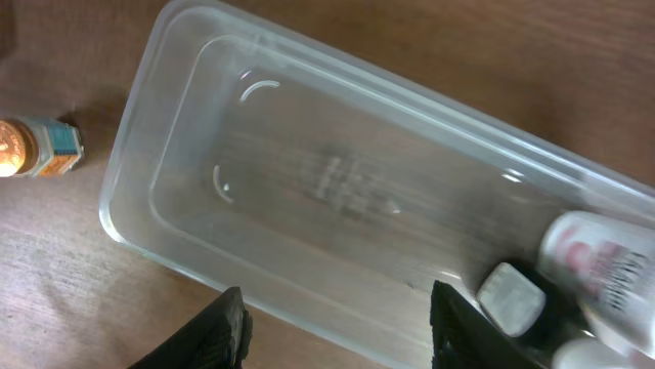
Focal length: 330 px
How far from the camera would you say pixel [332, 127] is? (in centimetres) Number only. 25.8
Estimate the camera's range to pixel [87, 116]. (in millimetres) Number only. 271
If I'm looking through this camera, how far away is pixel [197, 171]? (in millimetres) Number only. 270
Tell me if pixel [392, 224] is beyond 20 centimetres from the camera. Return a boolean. true
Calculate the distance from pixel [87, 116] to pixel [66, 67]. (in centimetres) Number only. 4.2
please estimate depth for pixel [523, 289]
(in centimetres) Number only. 21.3
